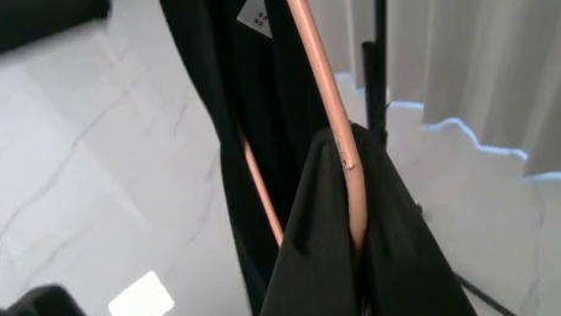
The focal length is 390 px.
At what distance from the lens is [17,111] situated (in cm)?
198.7

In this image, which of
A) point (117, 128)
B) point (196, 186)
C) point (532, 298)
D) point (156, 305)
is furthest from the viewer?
point (117, 128)

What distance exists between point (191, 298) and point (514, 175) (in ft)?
3.60

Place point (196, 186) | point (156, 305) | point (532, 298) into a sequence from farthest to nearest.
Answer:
1. point (196, 186)
2. point (156, 305)
3. point (532, 298)

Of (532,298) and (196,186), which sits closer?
(532,298)

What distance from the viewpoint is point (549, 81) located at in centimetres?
100.1

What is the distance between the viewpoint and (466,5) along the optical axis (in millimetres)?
1064

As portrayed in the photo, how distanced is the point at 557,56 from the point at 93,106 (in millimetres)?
1869

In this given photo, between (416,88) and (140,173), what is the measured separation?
3.664ft

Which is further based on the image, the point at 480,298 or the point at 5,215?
the point at 5,215

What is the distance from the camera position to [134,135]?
1.72m

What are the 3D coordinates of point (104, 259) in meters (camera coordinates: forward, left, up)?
(1.318, 0.573, -0.331)

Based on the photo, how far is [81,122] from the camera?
182.7cm

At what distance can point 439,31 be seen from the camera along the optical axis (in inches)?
46.02

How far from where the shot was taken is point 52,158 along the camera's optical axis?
169.8cm

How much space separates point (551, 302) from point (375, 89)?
786mm

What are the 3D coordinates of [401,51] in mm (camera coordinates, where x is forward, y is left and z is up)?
(1365, -435, 387)

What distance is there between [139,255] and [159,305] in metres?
0.20

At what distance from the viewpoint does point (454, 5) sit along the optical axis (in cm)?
108.8

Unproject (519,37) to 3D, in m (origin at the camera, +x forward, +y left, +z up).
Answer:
(0.992, -0.647, 0.326)

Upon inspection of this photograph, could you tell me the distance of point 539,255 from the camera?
106.0 centimetres

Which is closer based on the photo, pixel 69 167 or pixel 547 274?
pixel 547 274

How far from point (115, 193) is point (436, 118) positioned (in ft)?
4.04
